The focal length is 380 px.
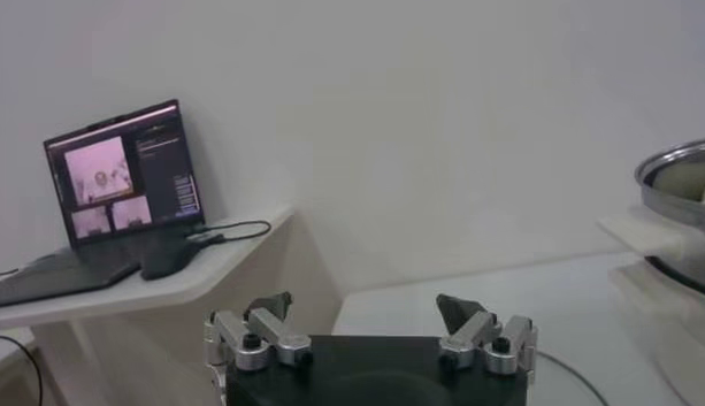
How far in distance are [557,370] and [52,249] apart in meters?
1.095

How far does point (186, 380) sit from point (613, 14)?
1.160 metres

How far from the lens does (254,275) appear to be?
82.5 cm

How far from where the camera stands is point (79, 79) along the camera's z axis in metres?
0.800

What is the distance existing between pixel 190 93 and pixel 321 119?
0.277 metres

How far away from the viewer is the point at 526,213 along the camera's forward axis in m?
0.678

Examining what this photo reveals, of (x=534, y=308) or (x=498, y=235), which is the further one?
(x=498, y=235)

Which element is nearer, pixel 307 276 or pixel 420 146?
pixel 420 146

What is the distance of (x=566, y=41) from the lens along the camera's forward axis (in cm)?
60.2

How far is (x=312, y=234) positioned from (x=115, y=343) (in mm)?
634

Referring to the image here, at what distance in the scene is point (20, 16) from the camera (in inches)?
31.06

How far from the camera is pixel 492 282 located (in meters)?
0.671

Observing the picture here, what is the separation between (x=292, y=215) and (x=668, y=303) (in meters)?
0.607

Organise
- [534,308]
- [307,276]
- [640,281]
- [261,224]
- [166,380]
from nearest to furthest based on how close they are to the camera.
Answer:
[640,281], [534,308], [261,224], [307,276], [166,380]

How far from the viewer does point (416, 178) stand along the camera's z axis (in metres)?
0.705

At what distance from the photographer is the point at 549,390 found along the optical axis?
421 millimetres

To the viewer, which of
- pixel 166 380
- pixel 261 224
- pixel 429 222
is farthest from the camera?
pixel 166 380

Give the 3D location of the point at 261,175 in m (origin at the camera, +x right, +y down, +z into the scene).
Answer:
(-0.184, -0.056, 0.767)

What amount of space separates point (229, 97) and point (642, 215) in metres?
0.681

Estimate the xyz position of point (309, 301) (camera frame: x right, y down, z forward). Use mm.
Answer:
(-92, 213, 813)

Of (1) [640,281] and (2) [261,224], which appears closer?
(1) [640,281]

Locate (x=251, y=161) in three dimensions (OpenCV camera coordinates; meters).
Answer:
(-0.204, -0.083, 0.765)

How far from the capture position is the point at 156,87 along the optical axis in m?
0.769
